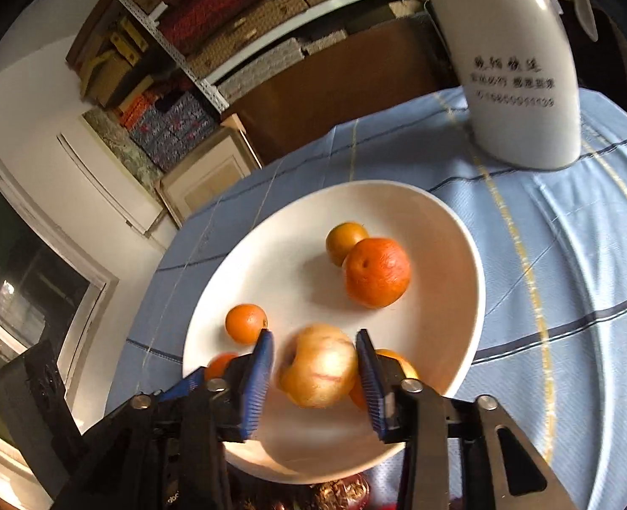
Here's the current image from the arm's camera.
In this image, the depth of point (459,173) is roughly 0.226 metres.
Of point (323,232) and point (130,146), nearest the camera position is point (323,232).
The direct distance between point (130,146) and point (323,232) works out to 1.541 metres.
The depth gap between point (434,257) and the farther point (258,55) is 0.638 metres.
The distance from the camera to point (201,169) is 1.126 metres.
In this image, the depth of point (449,357) is roughly 0.113 metres.
